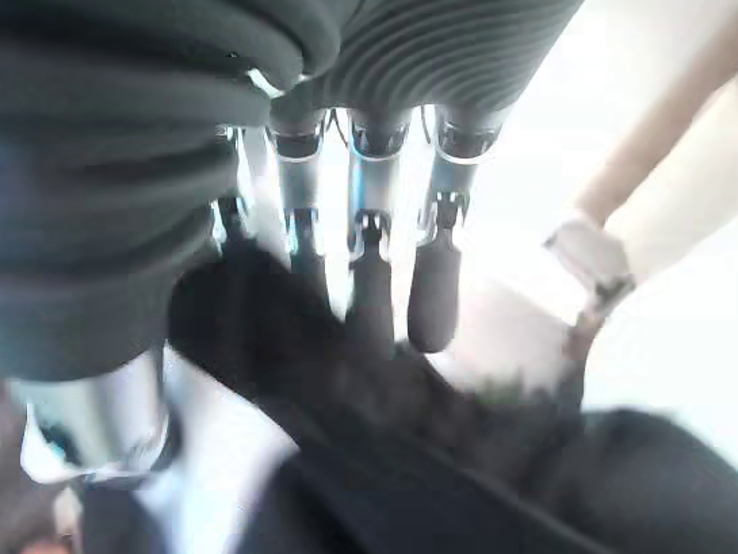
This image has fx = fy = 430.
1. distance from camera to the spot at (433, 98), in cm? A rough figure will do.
Close to 10 cm.
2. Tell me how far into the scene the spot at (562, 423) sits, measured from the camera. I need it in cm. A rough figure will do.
It's roughly 13 cm from the lens.
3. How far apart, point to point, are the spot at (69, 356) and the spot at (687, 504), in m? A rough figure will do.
I'd say 0.15 m.
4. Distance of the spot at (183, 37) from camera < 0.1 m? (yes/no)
Yes
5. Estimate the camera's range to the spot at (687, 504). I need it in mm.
Close to 112 mm.
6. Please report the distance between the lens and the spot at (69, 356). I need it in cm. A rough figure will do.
It's roughly 6 cm from the lens.
